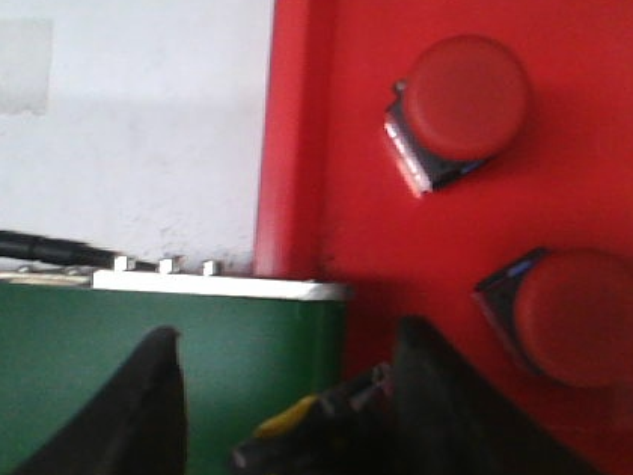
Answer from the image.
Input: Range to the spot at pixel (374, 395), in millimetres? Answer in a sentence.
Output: The distance between the lens and the spot at pixel (374, 395) is 165 millimetres.
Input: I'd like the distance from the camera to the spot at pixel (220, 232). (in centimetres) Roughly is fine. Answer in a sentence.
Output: The z-distance from the camera to the spot at pixel (220, 232) is 29 centimetres.
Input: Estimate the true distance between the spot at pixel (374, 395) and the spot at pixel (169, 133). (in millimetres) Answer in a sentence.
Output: The Euclidean distance from the spot at pixel (374, 395) to the spot at pixel (169, 133) measures 170 millimetres.
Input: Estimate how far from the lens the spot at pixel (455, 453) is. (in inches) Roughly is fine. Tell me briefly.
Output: The depth of the spot at pixel (455, 453) is 3 inches.
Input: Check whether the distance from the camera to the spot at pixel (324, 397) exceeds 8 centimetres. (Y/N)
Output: Y
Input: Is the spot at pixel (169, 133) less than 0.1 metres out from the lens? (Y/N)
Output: N
